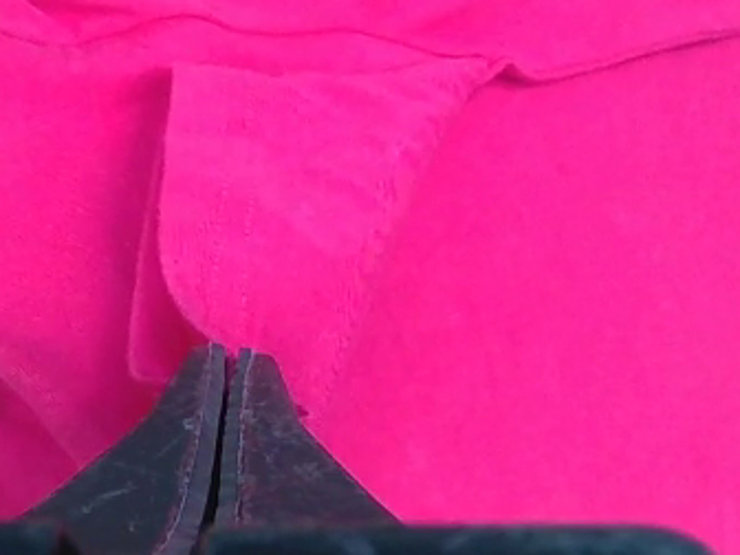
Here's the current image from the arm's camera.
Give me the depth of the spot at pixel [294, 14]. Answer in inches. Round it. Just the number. 11
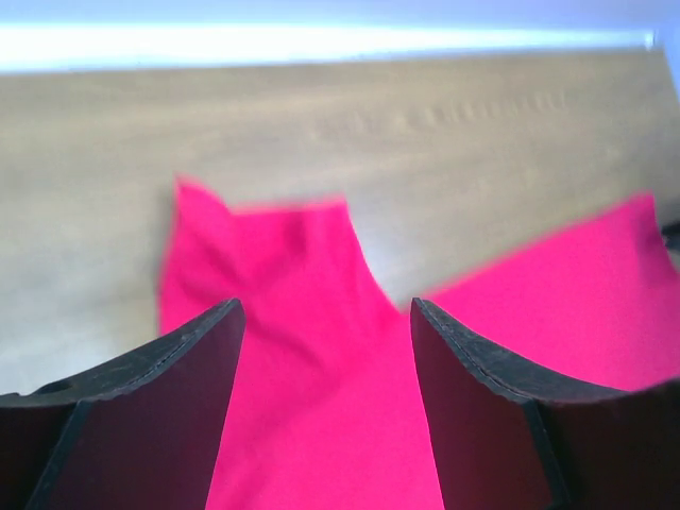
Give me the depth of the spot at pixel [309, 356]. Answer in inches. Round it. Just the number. 12
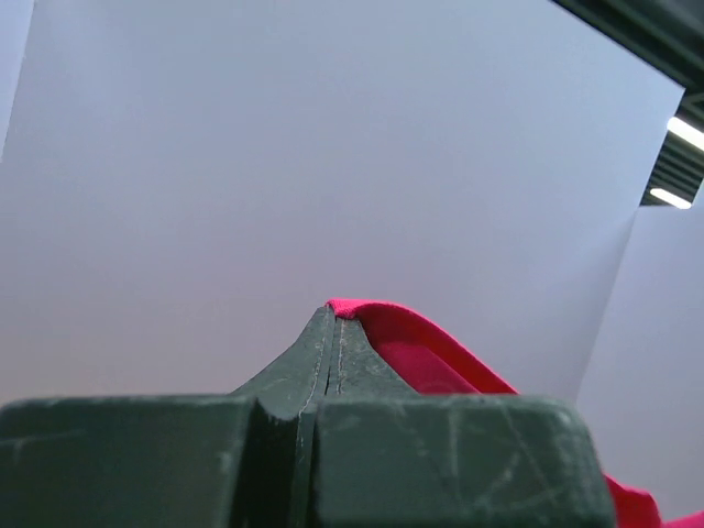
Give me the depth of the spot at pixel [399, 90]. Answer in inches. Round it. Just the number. 30
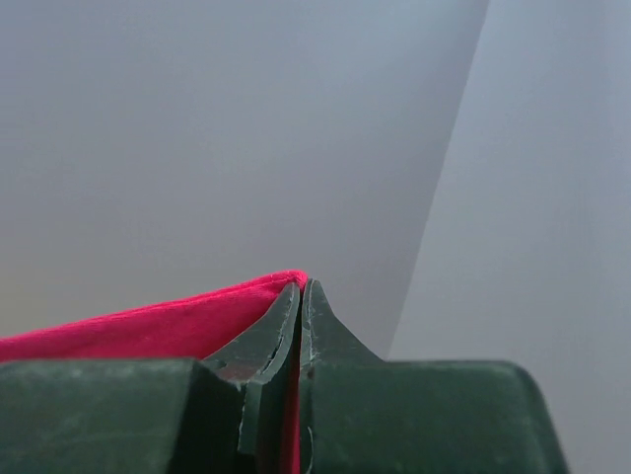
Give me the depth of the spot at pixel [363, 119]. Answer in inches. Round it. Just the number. 26
